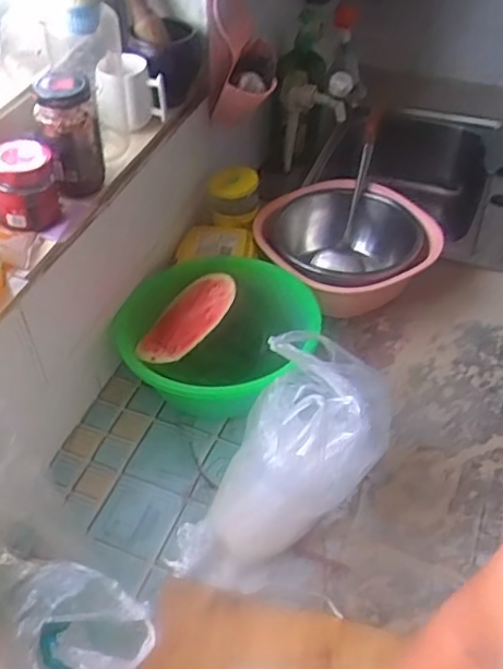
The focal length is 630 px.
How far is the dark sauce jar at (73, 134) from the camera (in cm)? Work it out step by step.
Edges: (58, 70), (78, 199)
Real size ~ 15.4 cm
Apparent size = sqrt((78 - 58)**2 + (199 - 70)**2) = 131 px
Depth = focal length * real size / apparent size = 630 * 15.4 / 131 = 74.1 cm
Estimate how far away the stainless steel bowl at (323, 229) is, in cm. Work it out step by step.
Edges: (264, 235), (425, 235)
Real size ~ 26.7 cm
Apparent size = 425 - 264 = 161 px
Depth = focal length * real size / apparent size = 630 * 26.7 / 161 = 104.5 cm
